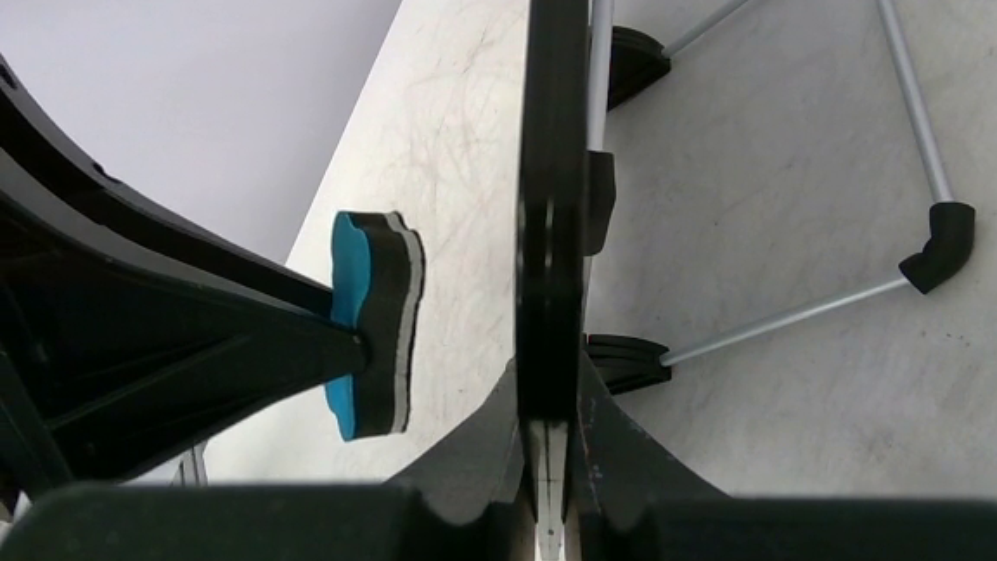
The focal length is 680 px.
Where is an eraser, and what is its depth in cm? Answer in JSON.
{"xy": [378, 324], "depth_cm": 20.4}
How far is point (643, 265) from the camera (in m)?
0.28
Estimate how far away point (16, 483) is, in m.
0.15
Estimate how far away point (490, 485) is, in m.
0.08
